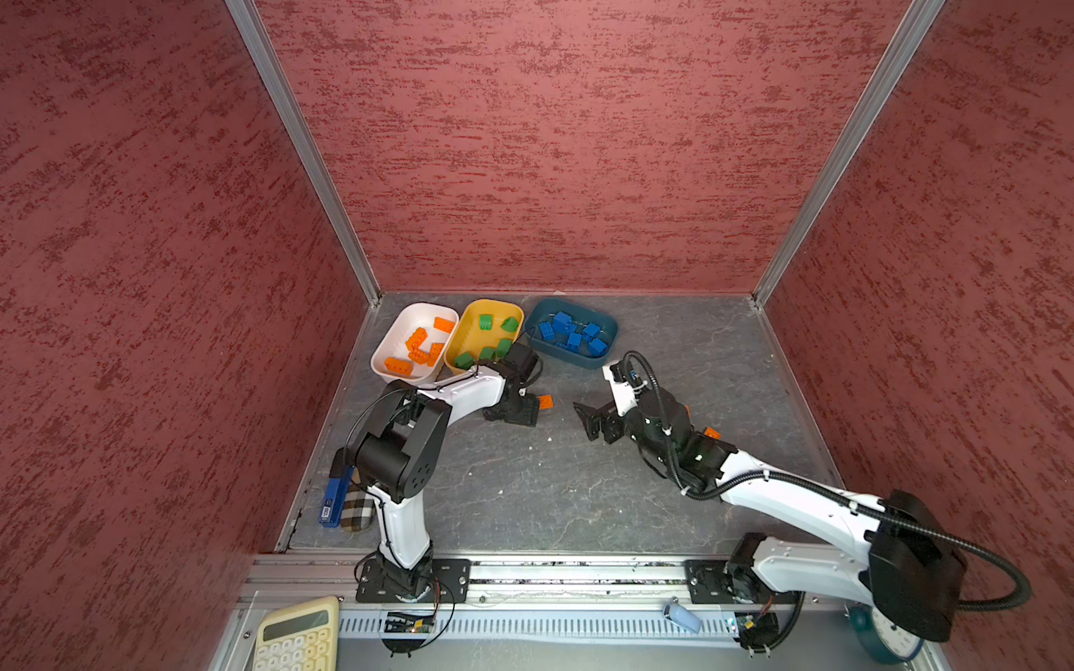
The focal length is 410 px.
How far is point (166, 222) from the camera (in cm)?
59.3
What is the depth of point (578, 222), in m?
1.066
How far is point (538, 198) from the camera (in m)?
1.010
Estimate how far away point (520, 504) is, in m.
0.854
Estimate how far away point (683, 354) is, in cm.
110.3
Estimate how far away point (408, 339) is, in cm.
110.2
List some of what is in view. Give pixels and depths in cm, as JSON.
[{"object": "cream calculator", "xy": [301, 636], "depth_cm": 69.0}, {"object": "small blue cylinder", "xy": [675, 612], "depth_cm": 69.4}, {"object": "blue stapler", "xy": [334, 497], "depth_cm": 82.2}]
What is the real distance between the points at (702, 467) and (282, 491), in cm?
85.8
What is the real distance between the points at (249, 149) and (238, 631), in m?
0.875
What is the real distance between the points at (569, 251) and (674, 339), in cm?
38.6
